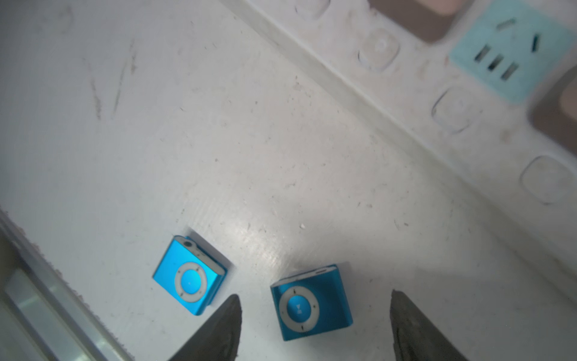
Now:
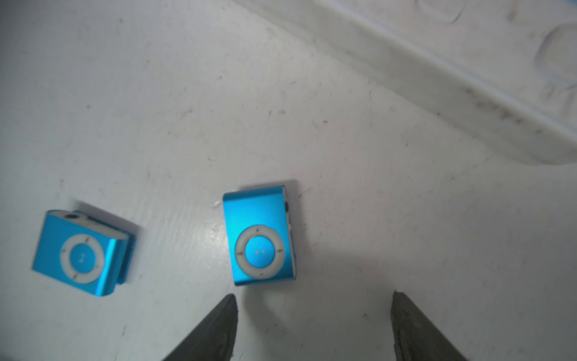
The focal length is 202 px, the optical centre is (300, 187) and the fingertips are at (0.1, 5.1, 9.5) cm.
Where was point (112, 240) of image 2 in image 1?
[214, 274]
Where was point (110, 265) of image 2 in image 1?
[208, 293]
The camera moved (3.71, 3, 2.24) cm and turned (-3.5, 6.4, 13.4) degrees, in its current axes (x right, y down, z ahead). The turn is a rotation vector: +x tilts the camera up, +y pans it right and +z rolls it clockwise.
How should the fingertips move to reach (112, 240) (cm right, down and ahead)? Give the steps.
Same point in image 1: (214, 274)
Lens distortion: small
Corrected for the turn = (214, 274) rotated by (3.5, -6.4, -13.4) degrees = (211, 284)
Disparity in x = 211 - 112 = 99 px
Pixels from centre = 211 - 300 = -89 px
Depth = (focal length · move right - pixels from centre · move ahead) / disparity = (202 · 3.71 - (-89) · 2.24) / 99 = (749.42 - (-199.36)) / 99 = 948.78 / 99 = 9.6 cm
Right of the camera = (x - centre x) · depth / focal length = (112 - 300) · 9.6 / 202 = -8.9 cm
Down from the camera = (y - centre y) · depth / focal length = (240 - 187) · 9.6 / 202 = 2.5 cm
From the fingertips = (right, down, depth) - fingertips = (-8.9, 2.5, 9.6) - (0.1, 5.1, 9.5) = (-9.0, -2.6, 0.1) cm
Between the fingers? no
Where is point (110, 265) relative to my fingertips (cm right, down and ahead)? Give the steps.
Same point in image 1: (208, 293)
Lens distortion: small
Corrected for the turn = (208, 293) rotated by (3.5, -6.4, -13.4) degrees = (210, 304)
Disparity in x = 210 - 110 = 100 px
Pixels from centre = 210 - 300 = -90 px
Depth = (focal length · move right - pixels from centre · move ahead) / disparity = (202 · 3.71 - (-90) · 2.24) / 100 = (749.42 - (-201.6)) / 100 = 951.02 / 100 = 9.5 cm
Right of the camera ≈ -9.0 cm
Down from the camera ≈ 3.4 cm
From the fingertips = (right, down, depth) - fingertips = (-9.0, 3.4, 9.5) - (0.1, 5.1, 9.5) = (-9.1, -1.7, 0.0) cm
Between the fingers? no
